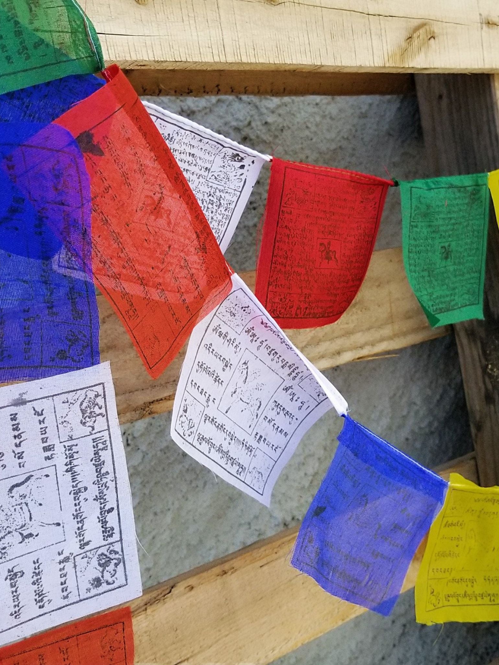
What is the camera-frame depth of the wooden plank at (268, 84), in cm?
88.0
